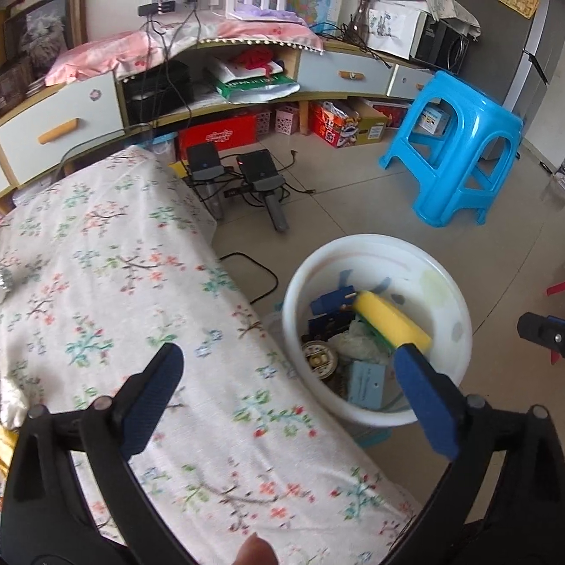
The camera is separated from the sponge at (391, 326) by 291 mm.
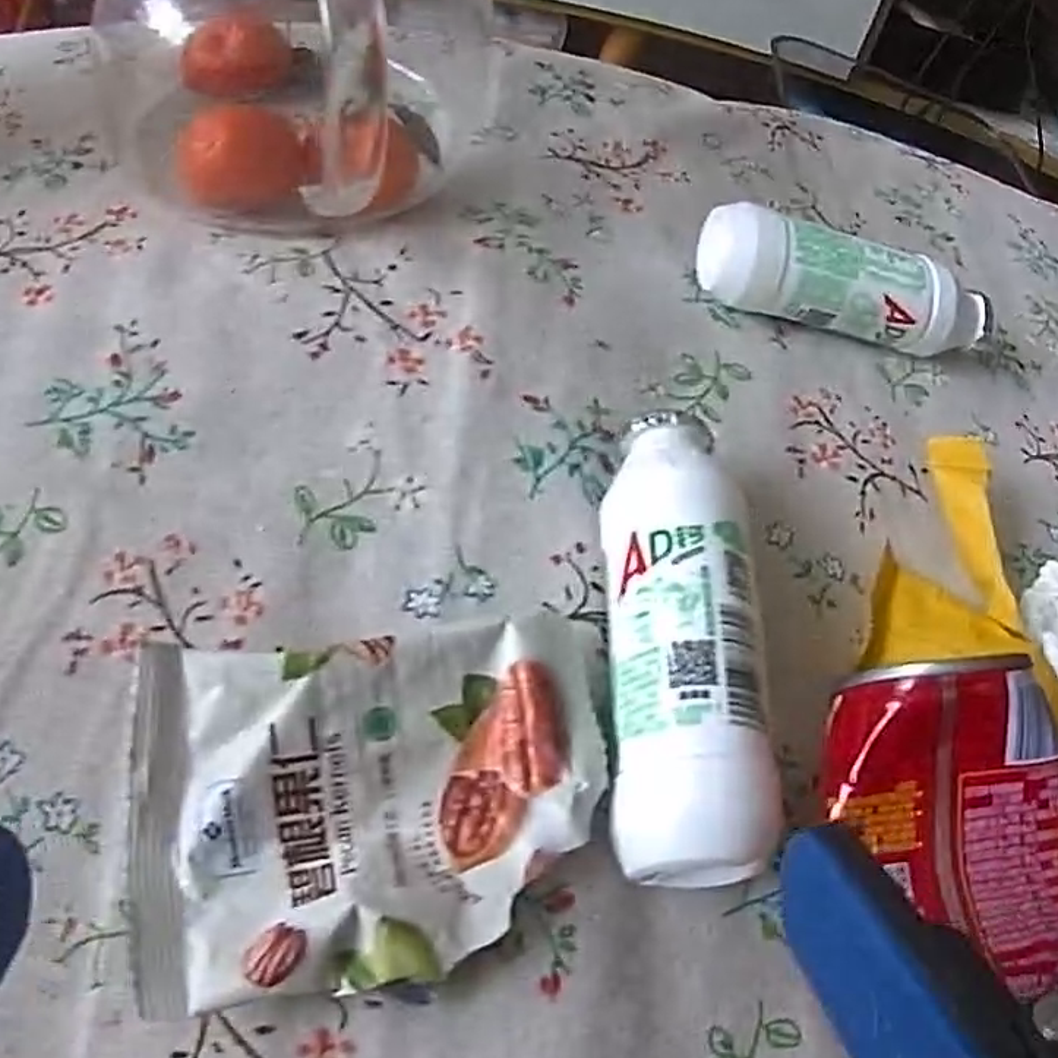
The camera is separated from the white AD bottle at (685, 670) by 182 mm.
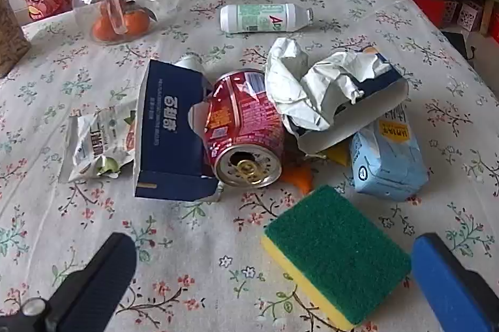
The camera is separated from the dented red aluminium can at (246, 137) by 222 mm.
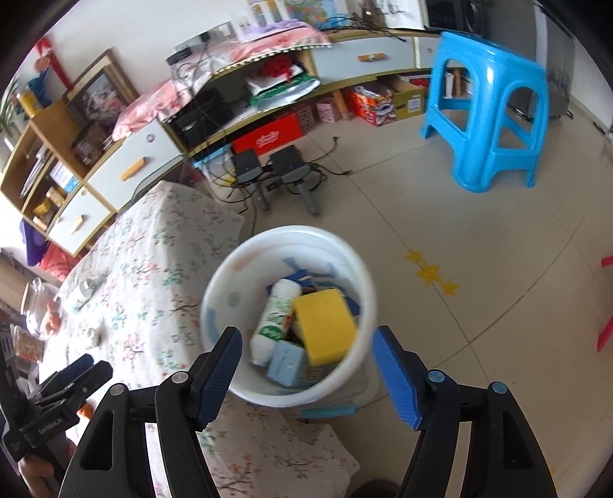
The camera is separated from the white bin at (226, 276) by 271 mm.
